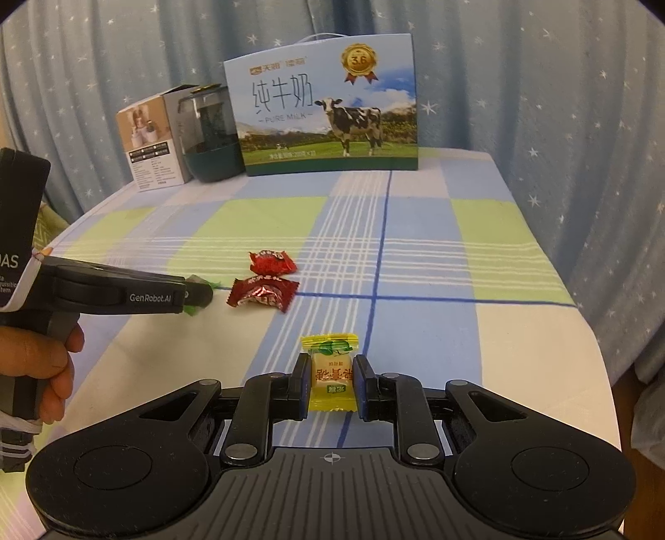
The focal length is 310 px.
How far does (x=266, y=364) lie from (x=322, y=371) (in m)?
0.07

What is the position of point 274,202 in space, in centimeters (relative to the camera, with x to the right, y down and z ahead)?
(-7.4, -10.8, 38.1)

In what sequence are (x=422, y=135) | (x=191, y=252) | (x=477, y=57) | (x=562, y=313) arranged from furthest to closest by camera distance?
(x=422, y=135)
(x=477, y=57)
(x=191, y=252)
(x=562, y=313)

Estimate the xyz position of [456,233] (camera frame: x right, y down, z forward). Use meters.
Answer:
(0.120, -0.053, 0.282)

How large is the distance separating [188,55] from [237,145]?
37.3 cm

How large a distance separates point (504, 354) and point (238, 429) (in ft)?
0.57

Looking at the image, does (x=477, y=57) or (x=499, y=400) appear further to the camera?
(x=477, y=57)

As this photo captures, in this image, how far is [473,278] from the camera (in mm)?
232

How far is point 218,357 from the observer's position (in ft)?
0.68

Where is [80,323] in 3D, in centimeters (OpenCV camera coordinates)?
(-27.1, 3.9, 25.0)

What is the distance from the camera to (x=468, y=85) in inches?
17.87

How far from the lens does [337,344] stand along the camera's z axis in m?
0.15

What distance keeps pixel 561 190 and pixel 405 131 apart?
42.3 cm

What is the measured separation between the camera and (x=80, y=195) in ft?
2.95

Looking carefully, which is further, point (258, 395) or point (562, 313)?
point (562, 313)

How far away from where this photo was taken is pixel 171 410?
0.244 feet

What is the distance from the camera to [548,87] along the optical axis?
398 millimetres

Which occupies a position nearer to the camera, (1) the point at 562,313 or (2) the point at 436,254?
(1) the point at 562,313

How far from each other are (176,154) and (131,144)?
11.7 cm

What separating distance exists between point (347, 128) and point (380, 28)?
0.25 meters

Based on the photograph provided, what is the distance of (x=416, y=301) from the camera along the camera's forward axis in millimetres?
224

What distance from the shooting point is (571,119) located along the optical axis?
0.41 meters

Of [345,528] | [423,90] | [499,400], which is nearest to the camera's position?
[345,528]
